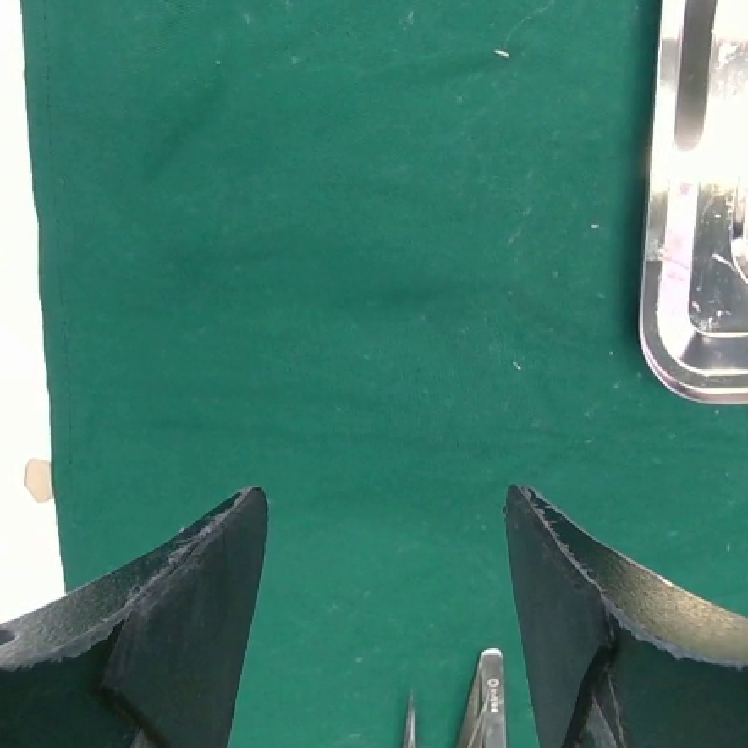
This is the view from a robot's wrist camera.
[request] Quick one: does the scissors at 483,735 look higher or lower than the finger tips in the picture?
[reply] The scissors at 483,735 is lower in the picture.
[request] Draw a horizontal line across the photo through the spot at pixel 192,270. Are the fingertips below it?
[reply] Yes.
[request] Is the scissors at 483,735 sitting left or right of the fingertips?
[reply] For the scissors at 483,735, it's right.
